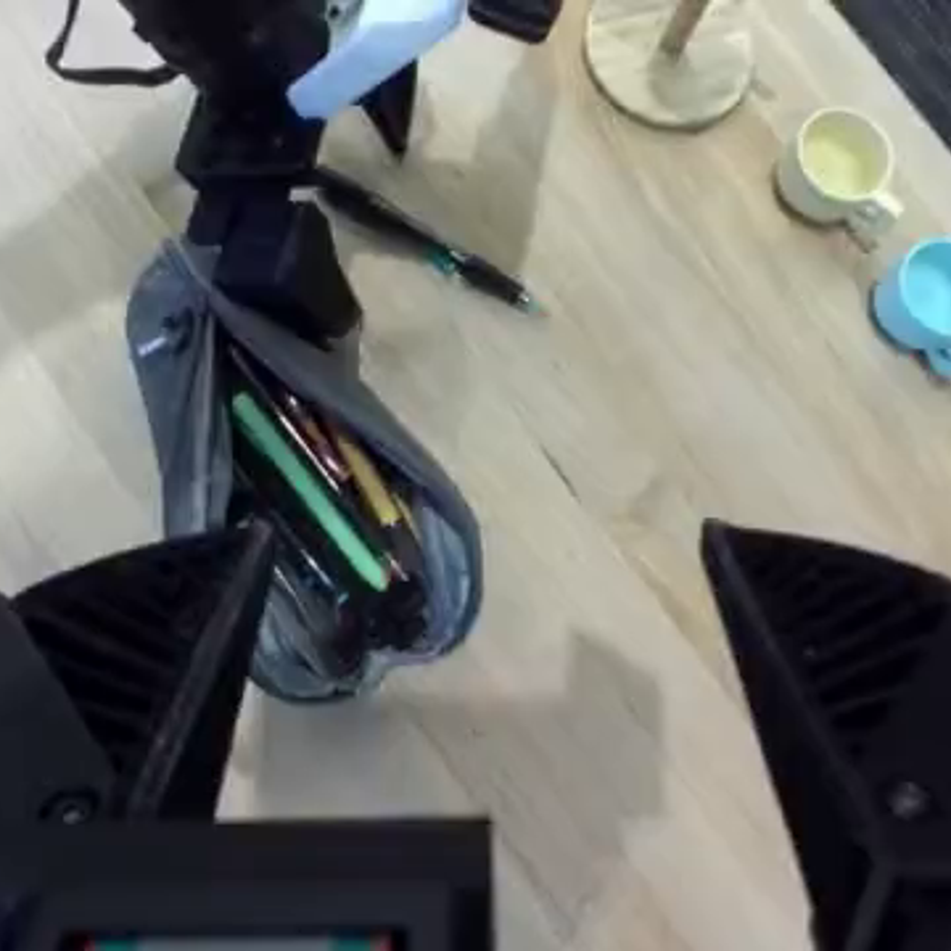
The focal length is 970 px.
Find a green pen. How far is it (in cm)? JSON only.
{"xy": [257, 423], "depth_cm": 44.6}
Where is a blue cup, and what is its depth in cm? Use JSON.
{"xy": [936, 291], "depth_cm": 53.1}
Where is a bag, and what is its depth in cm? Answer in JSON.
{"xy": [186, 318], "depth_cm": 41.6}
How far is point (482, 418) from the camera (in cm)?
50.5
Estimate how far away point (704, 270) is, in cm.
53.9
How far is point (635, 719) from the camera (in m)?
0.486
